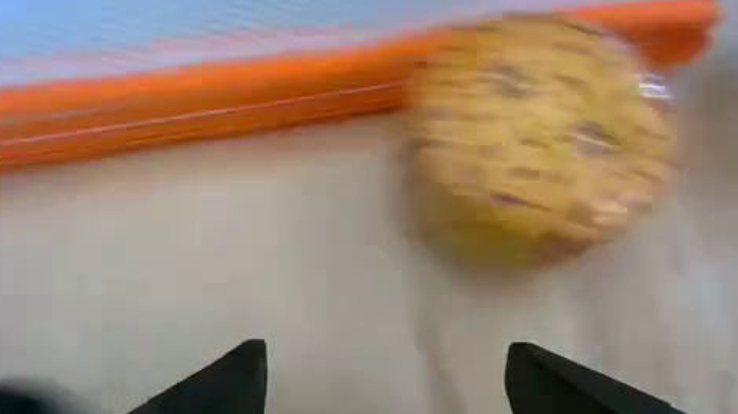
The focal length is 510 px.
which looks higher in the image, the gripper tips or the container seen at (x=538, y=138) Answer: The container seen at (x=538, y=138) is higher in the image.
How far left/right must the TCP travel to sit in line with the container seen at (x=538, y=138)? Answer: About 4.3 cm right, I think.
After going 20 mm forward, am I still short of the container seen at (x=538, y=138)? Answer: yes
